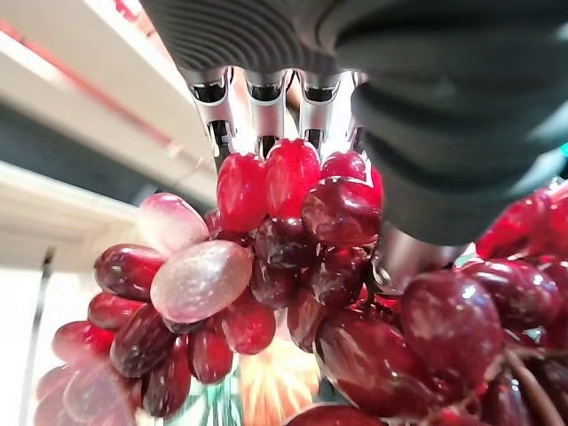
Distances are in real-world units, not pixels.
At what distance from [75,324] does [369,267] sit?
5.13 inches

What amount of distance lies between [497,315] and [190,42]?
0.390 ft

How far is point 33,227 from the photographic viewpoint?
38.0cm

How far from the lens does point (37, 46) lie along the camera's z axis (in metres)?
0.231

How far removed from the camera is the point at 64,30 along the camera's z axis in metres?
0.227

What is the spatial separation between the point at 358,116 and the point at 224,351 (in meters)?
0.104

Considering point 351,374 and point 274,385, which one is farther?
point 274,385

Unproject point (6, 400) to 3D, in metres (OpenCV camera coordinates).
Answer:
(-0.341, 0.206, 0.330)

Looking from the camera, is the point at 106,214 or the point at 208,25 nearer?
the point at 208,25

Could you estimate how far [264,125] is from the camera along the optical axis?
15.0 cm

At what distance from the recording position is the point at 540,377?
0.238ft

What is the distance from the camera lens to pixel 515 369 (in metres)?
0.073

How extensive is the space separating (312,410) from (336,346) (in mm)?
24

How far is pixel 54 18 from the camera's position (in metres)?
0.217

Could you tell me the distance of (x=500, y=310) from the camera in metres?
0.080

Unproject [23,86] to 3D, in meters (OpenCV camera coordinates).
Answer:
(-0.245, -0.133, 0.254)

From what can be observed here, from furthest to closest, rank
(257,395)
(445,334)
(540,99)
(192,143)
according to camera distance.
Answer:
(257,395), (192,143), (445,334), (540,99)

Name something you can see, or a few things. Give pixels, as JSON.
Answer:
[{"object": "grapes", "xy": [267, 276]}]
